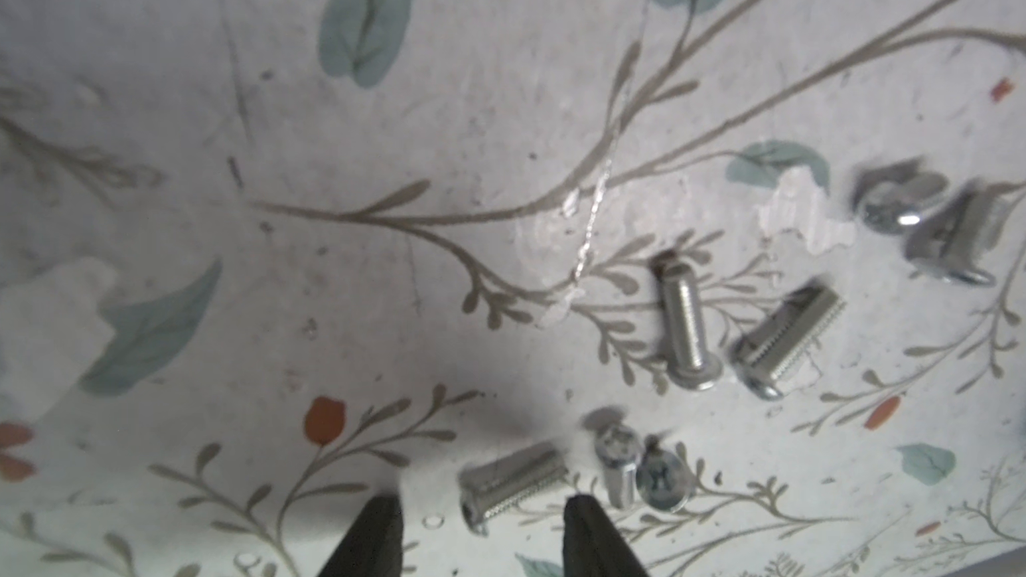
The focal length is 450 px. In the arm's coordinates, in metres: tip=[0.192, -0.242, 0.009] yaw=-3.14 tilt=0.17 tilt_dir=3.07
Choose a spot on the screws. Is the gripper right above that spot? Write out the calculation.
Screws: pixel (515, 483)
Spot straight below the gripper: (490, 508)
Gap right in the picture ≈ 0.006 m
Gap up in the picture ≈ 0.004 m
Picture right, in the arm's axes = (cos(yaw), sin(yaw)) = (cos(-3.14), sin(-3.14)) = (-1.000, -0.002)
Picture up, in the arm's axes = (-sin(yaw), cos(yaw)) = (0.002, -1.000)
Move = gap right × picture right + gap up × picture up = 0.006 × (-1.000, -0.002) + 0.004 × (0.002, -1.000) = (-0.006, -0.004) m
Goal = tip + move = (0.192, -0.242) + (-0.006, -0.004) = (0.186, -0.246) m
Distance to move = √((-0.006)² + (-0.004)²) = 0.007 m
Lined up (within 0.02 m)? 0.007 < 0.02, so yes
